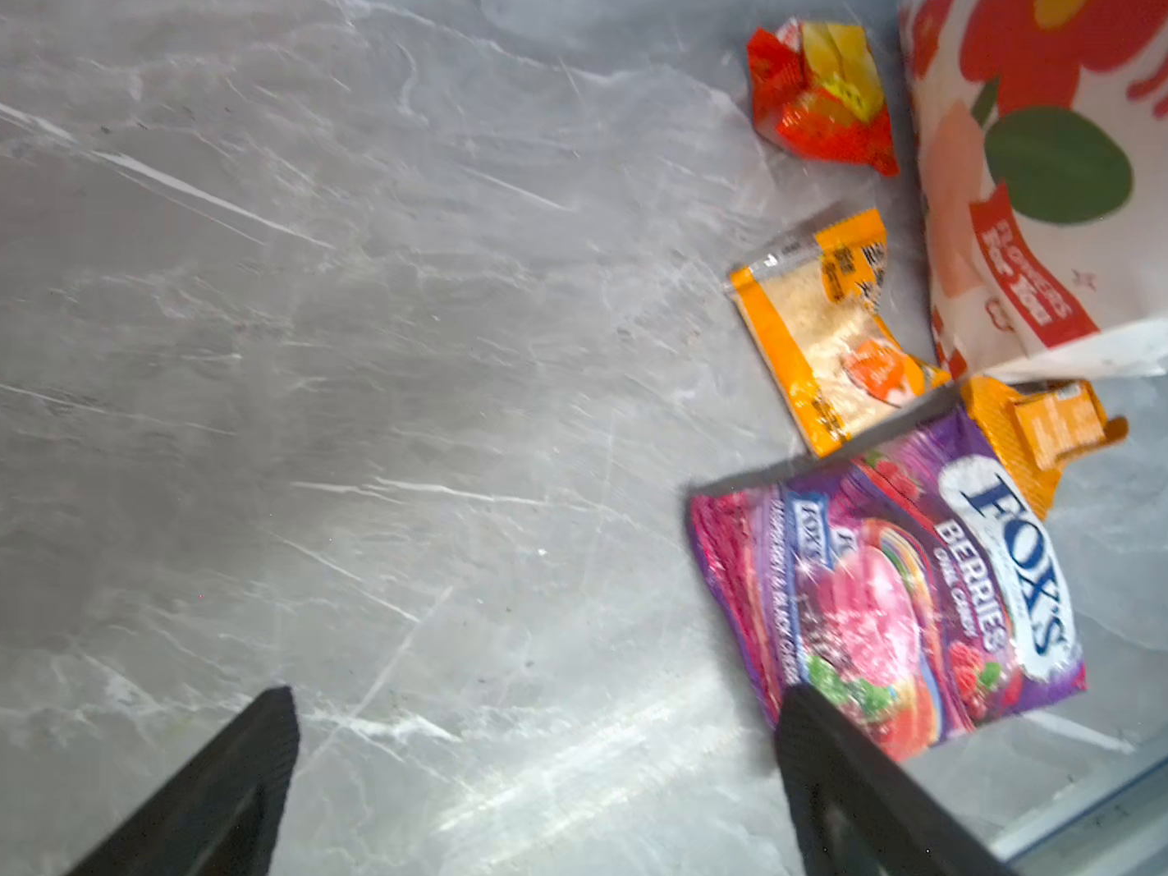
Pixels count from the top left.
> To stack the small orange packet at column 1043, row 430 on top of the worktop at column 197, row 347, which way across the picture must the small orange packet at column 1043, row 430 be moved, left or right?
left
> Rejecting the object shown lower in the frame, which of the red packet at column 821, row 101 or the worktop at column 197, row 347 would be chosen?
the red packet
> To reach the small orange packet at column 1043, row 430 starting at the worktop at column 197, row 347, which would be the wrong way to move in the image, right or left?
left
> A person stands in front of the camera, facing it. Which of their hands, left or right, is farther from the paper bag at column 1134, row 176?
right
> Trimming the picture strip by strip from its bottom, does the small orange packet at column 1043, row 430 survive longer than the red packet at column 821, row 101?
no
